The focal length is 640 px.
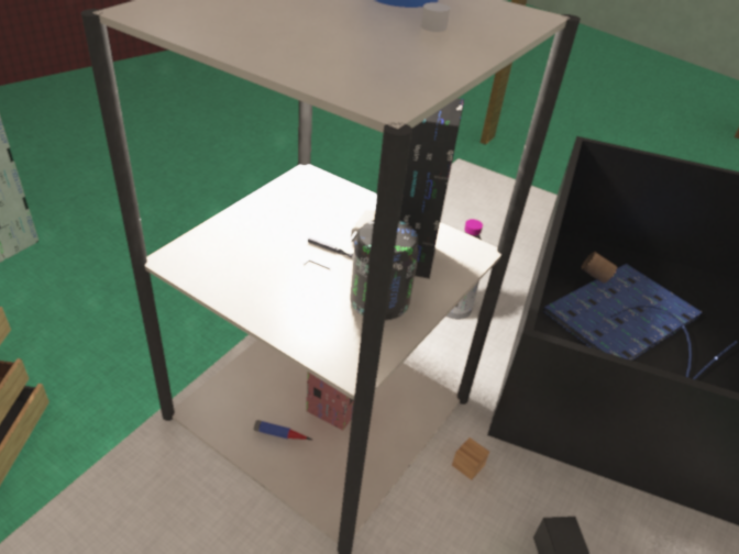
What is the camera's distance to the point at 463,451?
0.91m

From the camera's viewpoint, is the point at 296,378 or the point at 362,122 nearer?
the point at 362,122

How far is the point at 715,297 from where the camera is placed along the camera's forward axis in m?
1.28

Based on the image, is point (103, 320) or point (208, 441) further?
point (103, 320)

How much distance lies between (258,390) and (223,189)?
73.09 inches

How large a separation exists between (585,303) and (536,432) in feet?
1.18

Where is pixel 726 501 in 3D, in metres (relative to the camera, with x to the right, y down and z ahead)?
(0.476, 0.301, 0.887)

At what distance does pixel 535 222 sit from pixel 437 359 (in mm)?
496

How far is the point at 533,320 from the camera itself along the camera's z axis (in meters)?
0.86

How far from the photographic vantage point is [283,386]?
100.5 cm

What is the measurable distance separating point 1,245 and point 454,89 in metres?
2.20

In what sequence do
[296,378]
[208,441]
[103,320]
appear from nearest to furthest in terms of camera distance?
[208,441], [296,378], [103,320]

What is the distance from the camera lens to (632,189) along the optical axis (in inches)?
50.88

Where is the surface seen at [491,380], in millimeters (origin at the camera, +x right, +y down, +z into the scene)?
(199, 171, 1064)

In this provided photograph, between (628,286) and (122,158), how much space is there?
0.98m

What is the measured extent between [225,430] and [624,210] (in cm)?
90.0

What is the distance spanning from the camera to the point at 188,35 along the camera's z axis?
21.27 inches

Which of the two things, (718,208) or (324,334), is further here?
(718,208)

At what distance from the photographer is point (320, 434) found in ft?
3.09

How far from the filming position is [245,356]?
3.428 feet

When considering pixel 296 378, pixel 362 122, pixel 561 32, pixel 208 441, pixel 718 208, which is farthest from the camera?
pixel 718 208

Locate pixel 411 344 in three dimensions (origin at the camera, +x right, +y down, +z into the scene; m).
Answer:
(0.045, 0.073, 0.692)

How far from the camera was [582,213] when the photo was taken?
136.0cm
